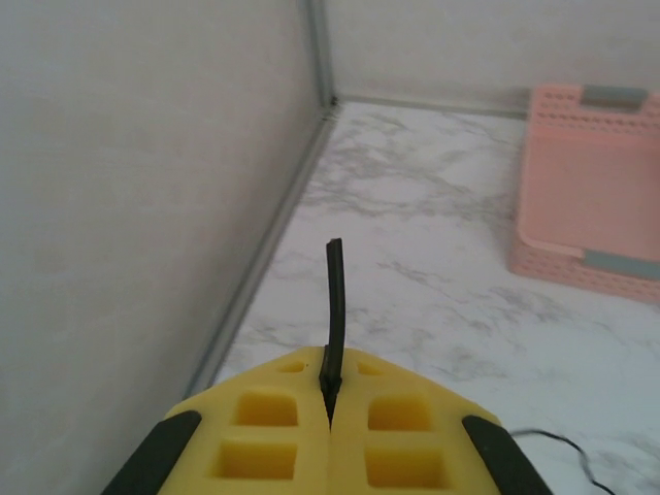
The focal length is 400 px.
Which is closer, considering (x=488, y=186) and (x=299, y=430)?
(x=299, y=430)

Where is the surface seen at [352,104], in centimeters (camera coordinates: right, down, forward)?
(4.4, -25.7, 72.7)

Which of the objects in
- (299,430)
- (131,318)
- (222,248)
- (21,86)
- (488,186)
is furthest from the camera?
(488,186)

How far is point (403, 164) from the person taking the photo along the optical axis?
62.5 cm

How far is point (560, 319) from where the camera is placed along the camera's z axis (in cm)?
45.7

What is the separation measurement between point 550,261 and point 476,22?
0.376 m

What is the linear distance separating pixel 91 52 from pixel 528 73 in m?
0.602

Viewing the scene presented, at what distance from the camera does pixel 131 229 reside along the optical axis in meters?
0.370

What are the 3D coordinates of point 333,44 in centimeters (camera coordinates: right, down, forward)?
(1.0, -35.0, 69.4)

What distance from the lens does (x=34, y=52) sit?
0.857ft

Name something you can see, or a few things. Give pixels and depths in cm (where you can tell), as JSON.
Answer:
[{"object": "black wire", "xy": [335, 299]}, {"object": "pink basket", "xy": [557, 270], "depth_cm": 45.5}]

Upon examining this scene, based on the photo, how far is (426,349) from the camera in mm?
456

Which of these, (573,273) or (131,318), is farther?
(573,273)

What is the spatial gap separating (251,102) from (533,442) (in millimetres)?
514

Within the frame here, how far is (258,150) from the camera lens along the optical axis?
1.908ft

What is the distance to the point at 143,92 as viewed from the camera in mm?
356

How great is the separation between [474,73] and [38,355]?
684 mm

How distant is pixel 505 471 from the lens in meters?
0.053
